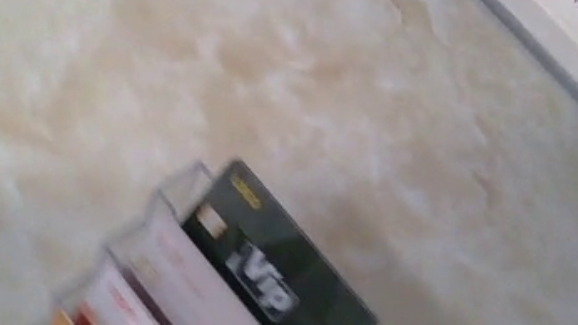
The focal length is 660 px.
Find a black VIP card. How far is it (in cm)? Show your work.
Position in the image: (243, 230)
Edge pixels: (240, 298), (309, 240)
Span in pixels = √((309 − 240)² + (298 − 240)²) = 90 px
Actual span ≈ 3.6 cm
Depth = focal length × actual span ÷ span in pixels = 660 × 3.6 ÷ 90 = 26.4 cm
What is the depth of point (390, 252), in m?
0.39
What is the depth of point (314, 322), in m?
0.24
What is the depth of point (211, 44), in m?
0.43
